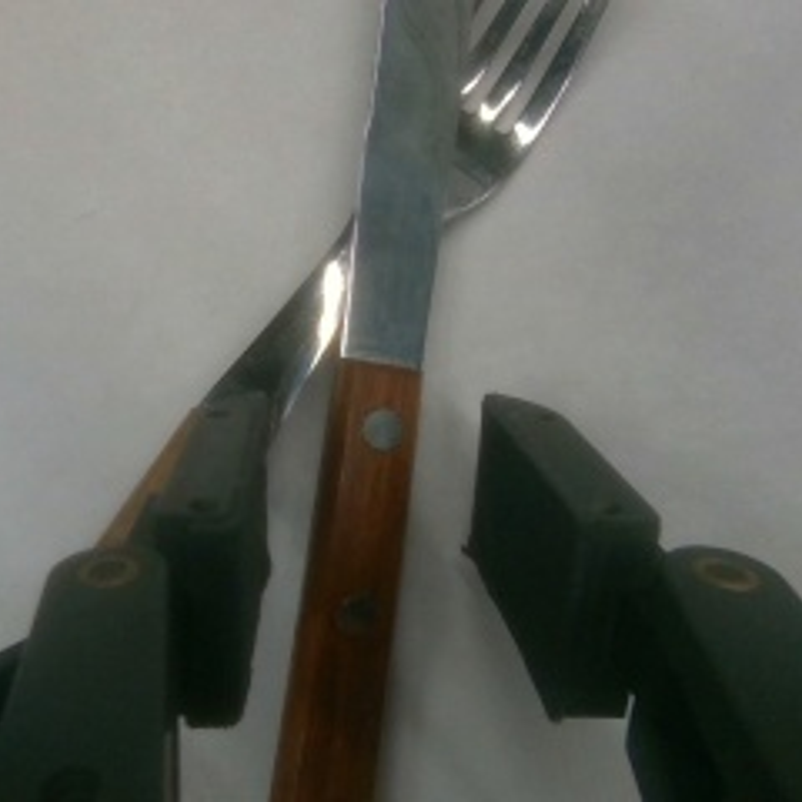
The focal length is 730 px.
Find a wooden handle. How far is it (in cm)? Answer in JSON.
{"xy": [335, 706], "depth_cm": 10.5}
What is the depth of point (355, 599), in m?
0.11
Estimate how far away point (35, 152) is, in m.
0.13
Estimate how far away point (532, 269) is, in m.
0.12
